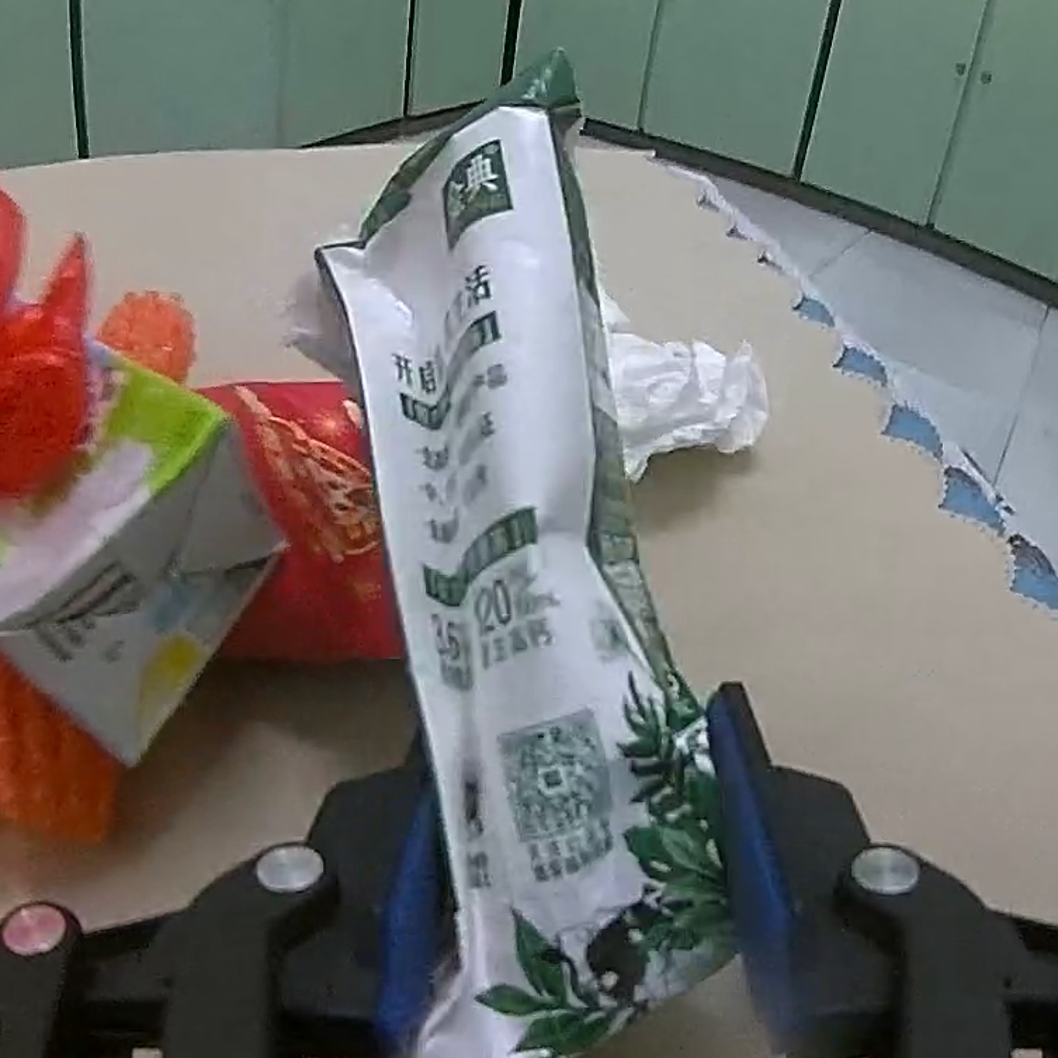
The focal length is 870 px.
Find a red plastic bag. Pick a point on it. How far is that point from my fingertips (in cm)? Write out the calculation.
Where the fingertips would meet: at (590, 726), depth ~ 13.1 cm
Red plastic bag: at (329, 603), depth ~ 15.5 cm
Ahead = object depth - fingertip depth = 15.5 - 13.1 = 2.4 cm
Right of the fingertips ~ -4.9 cm
Down from the fingertips ~ -1.6 cm
Straight-line distance = sqrt(ahead**2 + right**2 + down**2) = sqrt(2.4**2 + (-4.9)**2 + (-1.6)**2) = 5.7 cm
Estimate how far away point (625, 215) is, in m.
0.371
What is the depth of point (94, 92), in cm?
130.7
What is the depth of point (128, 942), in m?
0.067
